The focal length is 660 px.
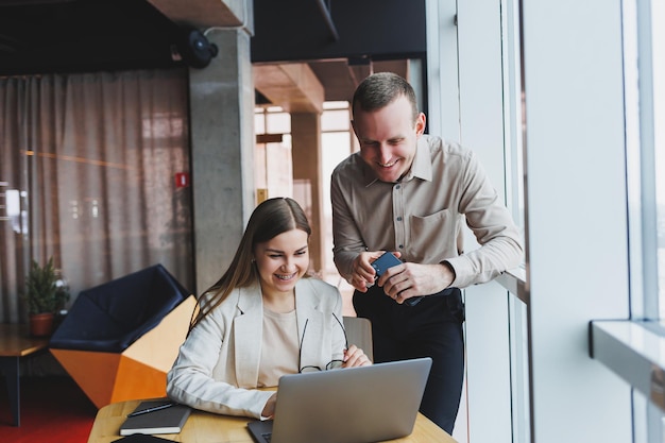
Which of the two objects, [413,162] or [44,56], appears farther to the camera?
[44,56]

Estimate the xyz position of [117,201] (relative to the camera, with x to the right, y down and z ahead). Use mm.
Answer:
(-1954, -183, 5953)

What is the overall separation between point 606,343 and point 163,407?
3.89ft

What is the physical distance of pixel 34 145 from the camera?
5977 millimetres

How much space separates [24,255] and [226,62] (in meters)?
2.58

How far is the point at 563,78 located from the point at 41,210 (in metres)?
5.53

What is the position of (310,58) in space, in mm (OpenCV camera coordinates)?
(-193, -1440, 5809)

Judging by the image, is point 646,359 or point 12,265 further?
point 12,265

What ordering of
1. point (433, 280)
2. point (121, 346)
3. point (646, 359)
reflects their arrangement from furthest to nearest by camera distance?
point (121, 346) → point (433, 280) → point (646, 359)

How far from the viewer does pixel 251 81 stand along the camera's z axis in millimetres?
5926

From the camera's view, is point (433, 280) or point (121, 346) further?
point (121, 346)

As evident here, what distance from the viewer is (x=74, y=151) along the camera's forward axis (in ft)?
19.6

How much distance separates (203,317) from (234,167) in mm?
3612

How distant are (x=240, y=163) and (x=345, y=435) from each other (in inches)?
169

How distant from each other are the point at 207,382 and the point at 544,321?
3.09 ft

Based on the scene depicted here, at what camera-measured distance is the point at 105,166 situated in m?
5.96

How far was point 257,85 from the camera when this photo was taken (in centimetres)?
616

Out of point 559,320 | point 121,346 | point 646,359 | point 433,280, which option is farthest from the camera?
point 121,346

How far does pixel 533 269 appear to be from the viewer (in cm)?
152

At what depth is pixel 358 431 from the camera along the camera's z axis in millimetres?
1521

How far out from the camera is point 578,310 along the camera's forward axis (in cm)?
152

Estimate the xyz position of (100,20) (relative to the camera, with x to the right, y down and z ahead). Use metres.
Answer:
(-2.06, -1.79, 5.83)

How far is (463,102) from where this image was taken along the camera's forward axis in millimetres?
3350
